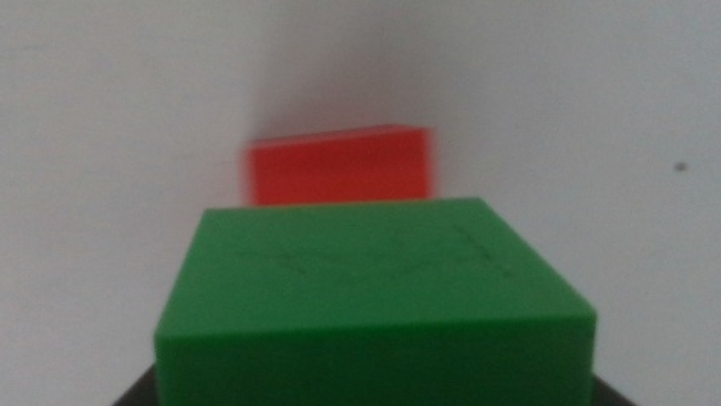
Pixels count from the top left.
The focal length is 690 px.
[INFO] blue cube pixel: Not found
[INFO] small matte bright-green cube (x, y): 375,339
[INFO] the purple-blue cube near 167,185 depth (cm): No purple-blue cube in view
